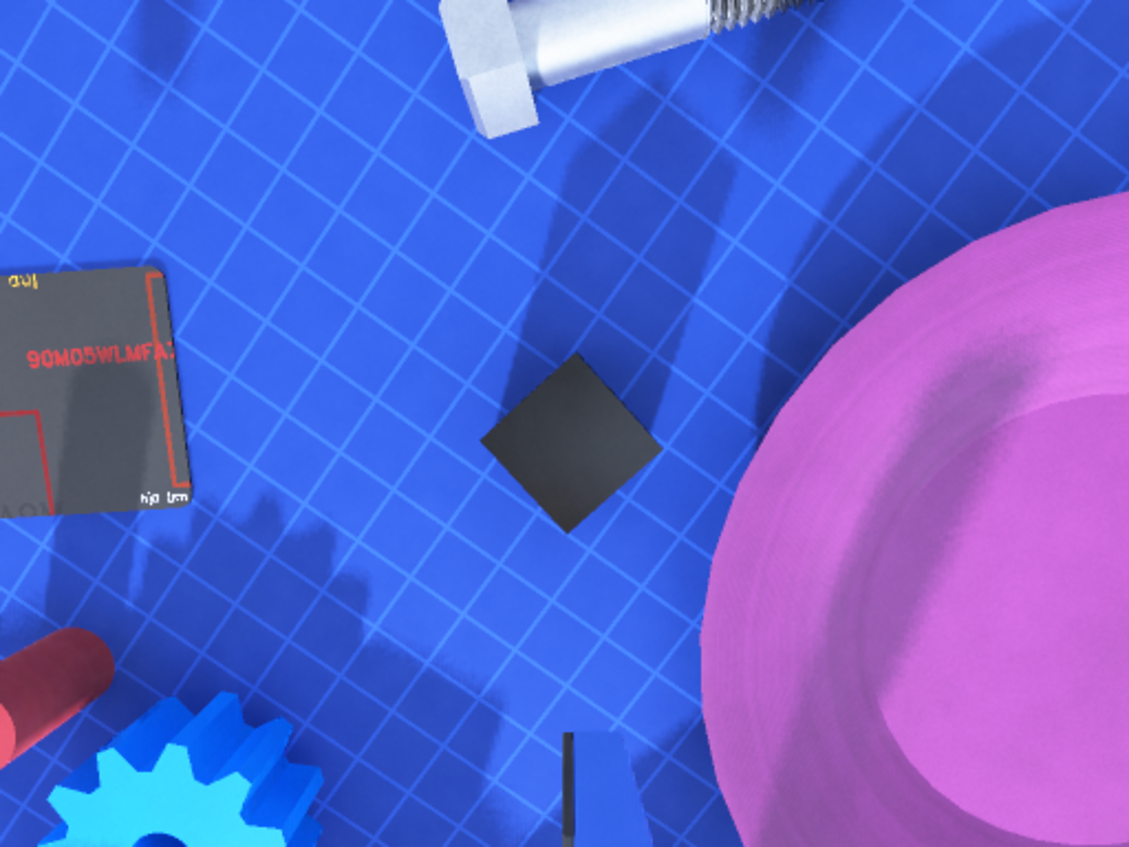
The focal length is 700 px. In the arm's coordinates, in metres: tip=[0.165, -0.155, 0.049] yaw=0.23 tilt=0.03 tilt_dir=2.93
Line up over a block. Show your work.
Block: at (572, 444)
Where the gripper would land: (332, 628)
Error right in the image ≈ 0.055 m
Error up in the image ≈ 0.048 m
Image right, in the arm's axes = (cos(yaw), sin(yaw)) = (cos(0.23), sin(0.23)) = (0.974, 0.228)
Image up, in the arm's axes = (-sin(yaw), cos(yaw)) = (-0.228, 0.974)
Move = error right × image right + error up × image up = 0.055 × (0.974, 0.228) + 0.048 × (-0.228, 0.974) = (0.043, 0.059) m
Target = tip + move = (0.165, -0.155) + (0.043, 0.059) = (0.208, -0.096) m
Distance to move = √(0.043² + 0.059²) = 0.073 m
Already lined up (within 0.02 m)? 0.073 ≥ 0.02, so no
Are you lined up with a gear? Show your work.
Gear: at (190, 784)
Where the gripper would land: (332, 628)
Error right in the image ≈ -0.023 m
Error up in the image ≈ -0.024 m
Image right, in the arm's axes = (cos(yaw), sin(yaw)) = (cos(0.23), sin(0.23)) = (0.974, 0.228)
Image up, in the arm's axes = (-sin(yaw), cos(yaw)) = (-0.228, 0.974)
Move = error right × image right + error up × image up = -0.023 × (0.974, 0.228) + (-0.024) × (-0.228, 0.974) = (-0.017, -0.029) m
Target = tip + move = (0.165, -0.155) + (-0.017, -0.029) = (0.148, -0.184) m
Distance to move = √((-0.017)² + (-0.029)²) = 0.034 m
Lined up (within 0.02 m)? 0.034 ≥ 0.02, so no
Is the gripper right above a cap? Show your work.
Cap: at (49, 687)
Where the gripper would land: (332, 628)
Error right in the image ≈ -0.053 m
Error up in the image ≈ -0.005 m
Image right, in the arm's axes = (cos(yaw), sin(yaw)) = (cos(0.23), sin(0.23)) = (0.974, 0.228)
Image up, in the arm's axes = (-sin(yaw), cos(yaw)) = (-0.228, 0.974)
Move = error right × image right + error up × image up = -0.053 × (0.974, 0.228) + (-0.005) × (-0.228, 0.974) = (-0.050, -0.017) m
Target = tip + move = (0.165, -0.155) + (-0.050, -0.017) = (0.115, -0.172) m
Distance to move = √((-0.050)² + (-0.017)²) = 0.053 m
Lined up (within 0.02 m)? 0.053 ≥ 0.02, so no
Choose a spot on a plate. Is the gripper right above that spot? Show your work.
Plate: at (940, 565)
Where the gripper would land: (332, 628)
Error right in the image ≈ 0.136 m
Error up in the image ≈ 0.019 m
Image right, in the arm's axes = (cos(yaw), sin(yaw)) = (cos(0.23), sin(0.23)) = (0.974, 0.228)
Image up, in the arm's axes = (-sin(yaw), cos(yaw)) = (-0.228, 0.974)
Move = error right × image right + error up × image up = 0.136 × (0.974, 0.228) + 0.019 × (-0.228, 0.974) = (0.128, 0.050) m
Target = tip + move = (0.165, -0.155) + (0.128, 0.050) = (0.293, -0.105) m
Distance to move = √(0.128² + 0.050²) = 0.137 m
Lined up (within 0.02 m)? 0.137 ≥ 0.02, so no
